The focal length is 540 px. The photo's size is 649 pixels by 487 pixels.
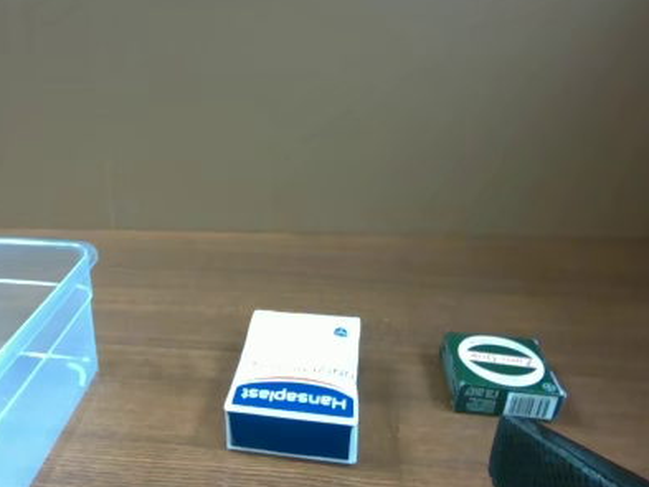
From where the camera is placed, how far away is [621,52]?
1.846 ft

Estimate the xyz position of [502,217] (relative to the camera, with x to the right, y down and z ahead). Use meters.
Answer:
(0.198, -0.030, 0.638)

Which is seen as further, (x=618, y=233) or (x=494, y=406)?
(x=618, y=233)

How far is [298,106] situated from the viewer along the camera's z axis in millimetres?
570

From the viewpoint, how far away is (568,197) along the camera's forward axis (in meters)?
0.631

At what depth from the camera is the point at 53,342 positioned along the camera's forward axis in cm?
30.2

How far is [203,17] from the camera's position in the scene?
1.720 feet

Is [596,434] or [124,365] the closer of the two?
[596,434]

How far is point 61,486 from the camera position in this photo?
0.969 ft

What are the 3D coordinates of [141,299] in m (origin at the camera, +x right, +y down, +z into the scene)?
(-0.173, 0.053, 0.486)

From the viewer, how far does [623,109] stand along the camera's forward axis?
59.0 centimetres

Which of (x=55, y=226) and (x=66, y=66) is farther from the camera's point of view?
(x=55, y=226)

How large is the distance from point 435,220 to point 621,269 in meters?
0.188

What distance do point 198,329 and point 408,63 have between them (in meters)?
0.336

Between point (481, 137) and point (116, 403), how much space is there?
1.474ft

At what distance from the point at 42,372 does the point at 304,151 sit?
0.377m

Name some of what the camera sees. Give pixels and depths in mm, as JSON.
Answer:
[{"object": "green box", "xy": [502, 372], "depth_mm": 377}, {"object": "Hansaplast box", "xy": [296, 382], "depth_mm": 332}]

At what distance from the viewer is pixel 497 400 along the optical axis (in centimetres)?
36.9
